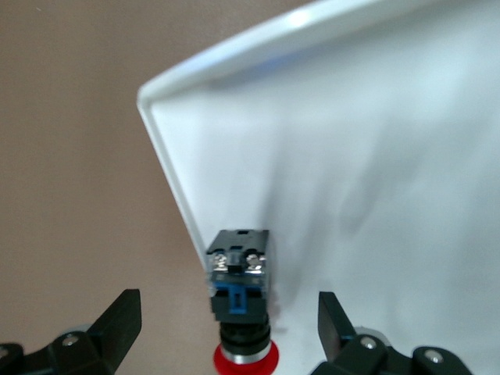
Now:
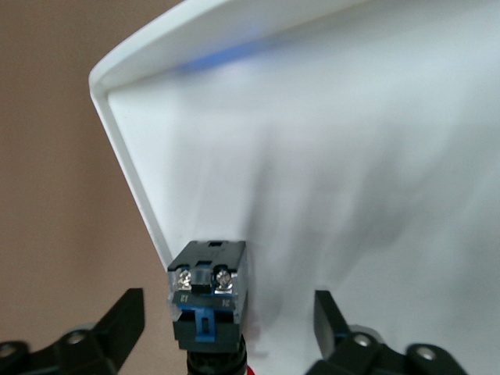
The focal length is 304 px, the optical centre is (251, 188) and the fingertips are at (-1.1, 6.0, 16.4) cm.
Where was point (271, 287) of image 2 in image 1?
[290, 270]
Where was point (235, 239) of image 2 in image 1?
[259, 228]
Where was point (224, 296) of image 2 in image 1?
[254, 275]
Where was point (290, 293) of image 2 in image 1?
[306, 276]
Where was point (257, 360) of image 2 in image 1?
[278, 334]
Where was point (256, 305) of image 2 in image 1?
[277, 286]
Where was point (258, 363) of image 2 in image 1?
[280, 337]
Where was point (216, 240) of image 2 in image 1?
[242, 229]
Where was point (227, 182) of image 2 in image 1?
[252, 178]
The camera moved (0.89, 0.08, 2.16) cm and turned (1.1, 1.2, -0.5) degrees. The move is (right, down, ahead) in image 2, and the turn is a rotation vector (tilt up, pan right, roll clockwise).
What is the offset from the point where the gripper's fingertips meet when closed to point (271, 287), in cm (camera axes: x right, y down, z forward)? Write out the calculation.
Same point in image 1: (290, 270)
Lens distortion: small
With the camera's turn undone = (290, 270) rotated by (-1.1, -1.2, 0.5) degrees = (283, 276)
Parallax in x = 283 - 271 = 12 px
Pixels from centre = 283 - 251 = 32 px
Depth = (focal length * move right - pixels from centre * move ahead) / parallax = (304 * 0.89 - 32 * 2.16) / 12 = (270.56 - 69.12) / 12 = 201.44 / 12 = 16.8 cm
Right of the camera = (x - centre x) * depth / focal length = (271 - 251) * 16.8 / 304 = 1.1 cm
Down from the camera = (y - centre y) * depth / focal length = (287 - 188) * 16.8 / 304 = 5.5 cm
From the fingertips = (right, down, depth) - fingertips = (1.1, 5.5, 16.8) - (-1.1, 6.0, 16.4) = (2.2, -0.5, 0.4) cm
Would closing now pinch that exact spot? maybe
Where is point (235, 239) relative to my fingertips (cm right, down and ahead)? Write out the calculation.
Same point in image 1: (259, 228)
Lens distortion: small
With the camera's turn undone = (259, 228) rotated by (-1.1, -1.2, 0.5) degrees = (252, 234)
Parallax in x = 252 - 235 = 17 px
Pixels from centre = 252 - 251 = 1 px
Depth = (focal length * move right - pixels from centre * move ahead) / parallax = (304 * 0.89 - 1 * 2.16) / 17 = (270.56 - 2.16) / 17 = 268.4 / 17 = 15.8 cm
Right of the camera = (x - centre x) * depth / focal length = (235 - 251) * 15.8 / 304 = -0.8 cm
Down from the camera = (y - centre y) * depth / focal length = (239 - 188) * 15.8 / 304 = 2.7 cm
From the fingertips = (right, down, depth) - fingertips = (-0.8, 2.7, 15.8) - (-1.1, 6.0, 16.4) = (0.3, -3.3, -0.6) cm
Would closing now pinch that exact spot? no
